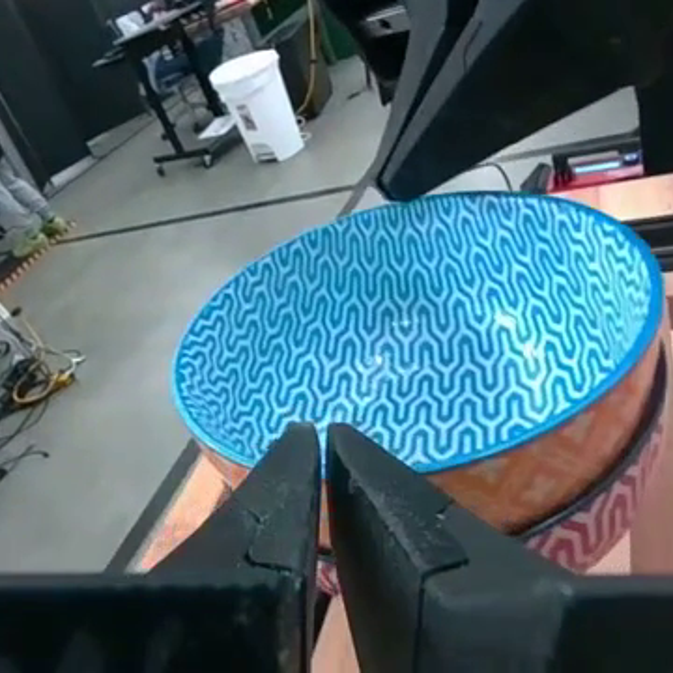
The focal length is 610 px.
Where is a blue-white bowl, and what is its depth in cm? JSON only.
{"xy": [445, 320], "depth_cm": 18.6}
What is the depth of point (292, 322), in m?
0.198
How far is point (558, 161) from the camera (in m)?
1.551
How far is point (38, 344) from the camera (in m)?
2.941
